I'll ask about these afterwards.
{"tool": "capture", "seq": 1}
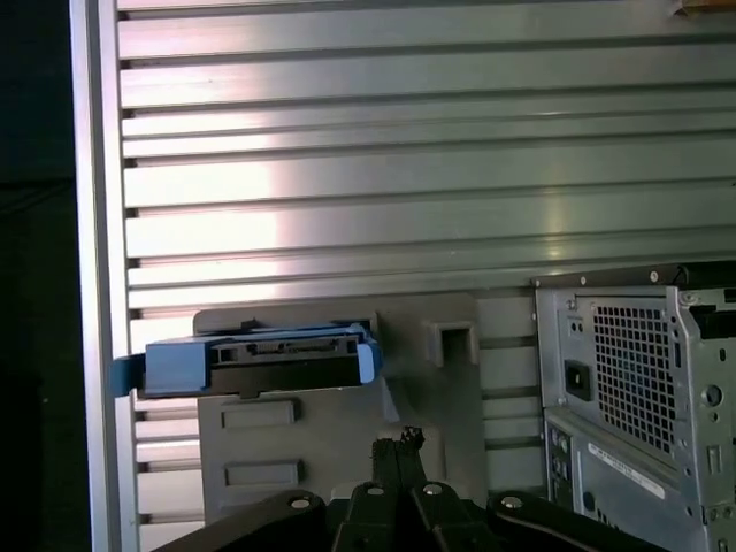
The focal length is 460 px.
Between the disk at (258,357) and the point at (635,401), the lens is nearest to the disk at (258,357).
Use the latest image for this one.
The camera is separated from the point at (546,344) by 0.348 m.
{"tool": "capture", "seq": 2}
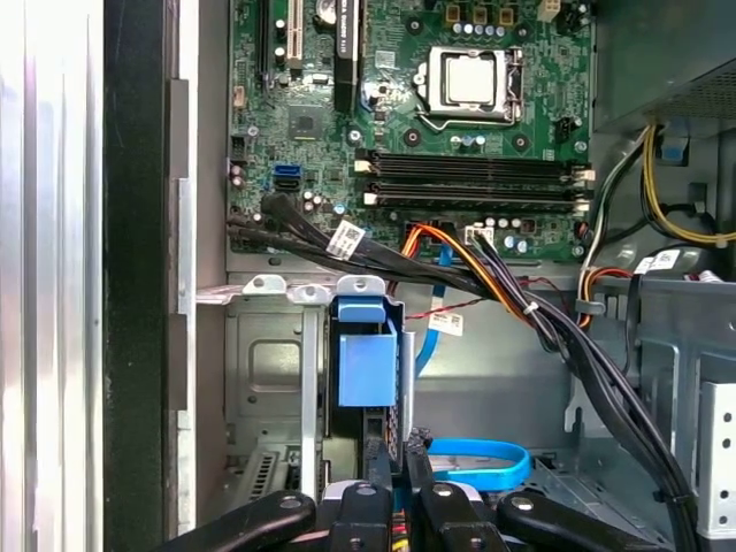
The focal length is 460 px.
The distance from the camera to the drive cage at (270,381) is 0.315 m.
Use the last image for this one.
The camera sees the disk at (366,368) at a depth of 0.165 m.
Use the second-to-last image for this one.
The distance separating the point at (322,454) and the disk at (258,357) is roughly 0.174 m.
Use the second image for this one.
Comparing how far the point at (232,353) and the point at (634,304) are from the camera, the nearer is the point at (634,304).
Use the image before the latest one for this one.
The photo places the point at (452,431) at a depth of 0.351 m.
